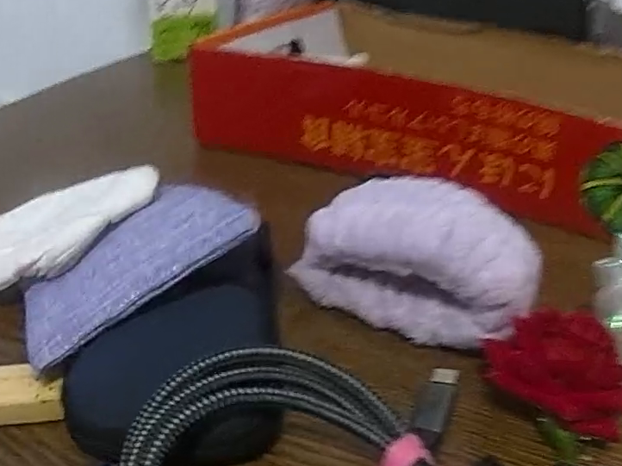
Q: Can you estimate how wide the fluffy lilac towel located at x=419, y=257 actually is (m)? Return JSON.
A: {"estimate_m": 0.066}
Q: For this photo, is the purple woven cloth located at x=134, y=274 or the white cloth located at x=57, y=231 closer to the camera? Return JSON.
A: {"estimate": "purple woven cloth"}
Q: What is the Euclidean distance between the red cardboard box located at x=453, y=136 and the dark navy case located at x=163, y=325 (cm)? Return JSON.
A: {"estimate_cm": 20.7}
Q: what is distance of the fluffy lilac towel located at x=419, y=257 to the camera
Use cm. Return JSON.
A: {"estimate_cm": 23.3}
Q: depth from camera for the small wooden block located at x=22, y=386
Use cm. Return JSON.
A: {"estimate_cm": 21.3}
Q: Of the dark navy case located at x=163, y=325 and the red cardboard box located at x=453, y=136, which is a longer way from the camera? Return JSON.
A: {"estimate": "red cardboard box"}
